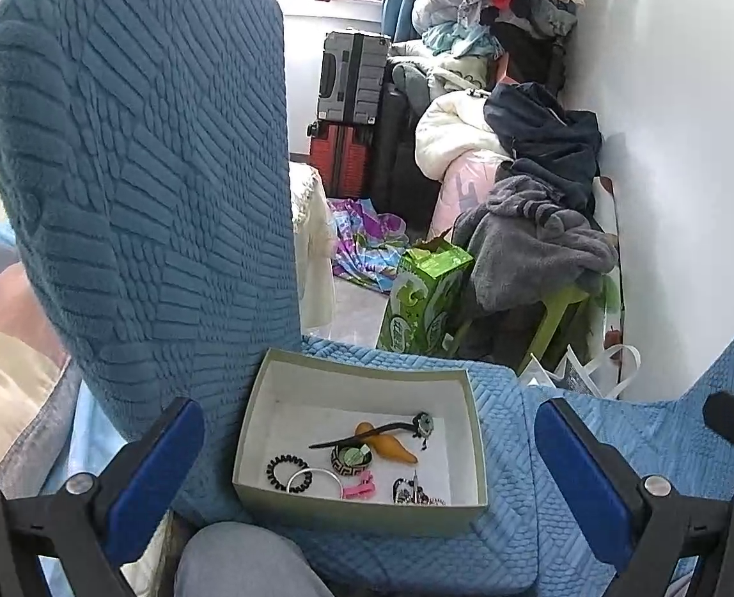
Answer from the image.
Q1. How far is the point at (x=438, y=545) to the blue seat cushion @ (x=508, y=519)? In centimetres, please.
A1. 9.8 cm

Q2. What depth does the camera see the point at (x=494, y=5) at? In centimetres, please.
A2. 93.5 cm

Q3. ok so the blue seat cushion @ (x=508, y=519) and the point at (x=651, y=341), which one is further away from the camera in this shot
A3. the point at (x=651, y=341)

